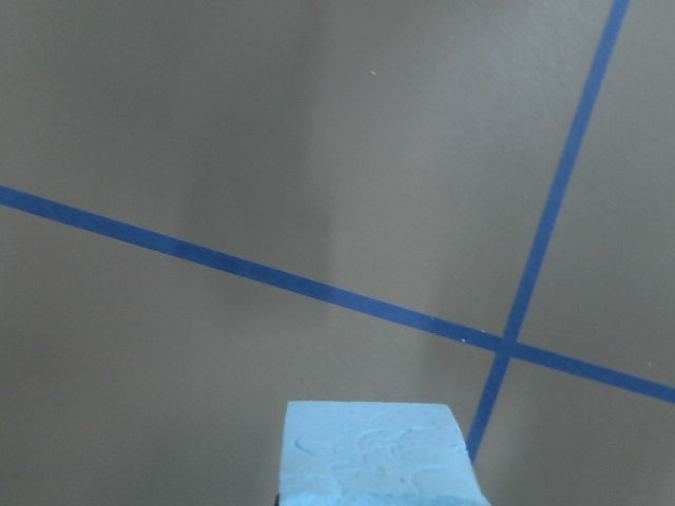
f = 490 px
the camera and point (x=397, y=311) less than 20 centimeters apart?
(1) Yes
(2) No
2

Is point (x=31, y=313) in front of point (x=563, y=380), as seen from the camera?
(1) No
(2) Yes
2

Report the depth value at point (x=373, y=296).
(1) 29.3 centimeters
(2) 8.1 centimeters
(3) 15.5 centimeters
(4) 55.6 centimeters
1

